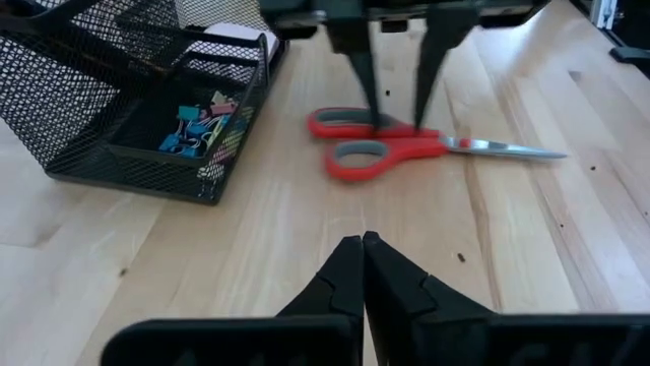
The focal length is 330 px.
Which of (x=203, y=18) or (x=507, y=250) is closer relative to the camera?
(x=507, y=250)

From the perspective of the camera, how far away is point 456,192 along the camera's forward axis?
0.223 meters

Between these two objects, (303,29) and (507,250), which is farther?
(303,29)

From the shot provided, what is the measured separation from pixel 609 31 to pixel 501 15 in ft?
1.195

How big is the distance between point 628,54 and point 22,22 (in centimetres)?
54.8

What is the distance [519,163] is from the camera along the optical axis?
0.249 meters

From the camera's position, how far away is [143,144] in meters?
0.210

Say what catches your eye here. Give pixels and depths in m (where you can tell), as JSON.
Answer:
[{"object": "red-handled scissors", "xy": [407, 153], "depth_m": 0.237}, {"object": "mesh organizer", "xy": [133, 112]}]

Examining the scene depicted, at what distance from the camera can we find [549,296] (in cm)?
17.9

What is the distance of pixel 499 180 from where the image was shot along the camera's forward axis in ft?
0.769

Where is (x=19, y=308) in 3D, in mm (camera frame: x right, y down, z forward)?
(-144, 57, 152)

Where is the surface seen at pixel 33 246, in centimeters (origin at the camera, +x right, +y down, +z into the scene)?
(-15.6, 3.2, 17.2)

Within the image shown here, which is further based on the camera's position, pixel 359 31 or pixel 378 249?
pixel 359 31

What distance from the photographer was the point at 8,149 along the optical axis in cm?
21.4

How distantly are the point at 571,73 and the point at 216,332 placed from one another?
441 millimetres

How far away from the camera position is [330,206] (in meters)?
0.206

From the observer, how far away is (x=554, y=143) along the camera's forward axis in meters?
0.268

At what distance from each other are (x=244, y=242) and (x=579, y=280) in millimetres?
193
